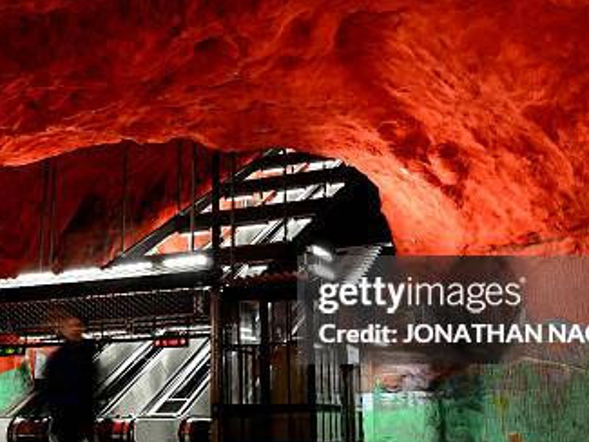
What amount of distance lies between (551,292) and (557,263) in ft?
1.40

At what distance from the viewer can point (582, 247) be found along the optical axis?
12.2 m

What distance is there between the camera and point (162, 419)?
50.3 ft

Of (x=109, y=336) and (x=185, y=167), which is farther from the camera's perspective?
(x=185, y=167)

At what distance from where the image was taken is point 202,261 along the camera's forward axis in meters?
13.4

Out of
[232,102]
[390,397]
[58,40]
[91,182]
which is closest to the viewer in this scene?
[58,40]

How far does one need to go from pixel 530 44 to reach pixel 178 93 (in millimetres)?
4503

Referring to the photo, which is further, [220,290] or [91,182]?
[91,182]

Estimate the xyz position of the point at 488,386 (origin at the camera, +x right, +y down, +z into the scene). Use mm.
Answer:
(2836, 2446, 12704)

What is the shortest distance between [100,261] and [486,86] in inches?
463

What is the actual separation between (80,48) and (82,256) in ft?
34.4

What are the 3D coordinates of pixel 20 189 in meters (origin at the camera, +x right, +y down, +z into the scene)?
(-6.10, -0.70, 17.78)

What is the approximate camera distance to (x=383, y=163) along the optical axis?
13.4 metres

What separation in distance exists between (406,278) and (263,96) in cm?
521

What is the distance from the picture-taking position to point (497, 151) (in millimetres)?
11789

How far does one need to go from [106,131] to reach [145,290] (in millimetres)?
2986

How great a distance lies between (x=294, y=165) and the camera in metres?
19.6

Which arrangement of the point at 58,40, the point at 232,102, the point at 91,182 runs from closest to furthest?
1. the point at 58,40
2. the point at 232,102
3. the point at 91,182

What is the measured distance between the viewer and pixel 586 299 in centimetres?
1199

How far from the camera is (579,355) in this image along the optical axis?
38.8 ft

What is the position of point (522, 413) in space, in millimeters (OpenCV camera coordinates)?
(3201, 2727, 12239)

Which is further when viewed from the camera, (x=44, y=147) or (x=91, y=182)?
(x=91, y=182)

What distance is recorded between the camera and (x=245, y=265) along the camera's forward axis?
46.3ft
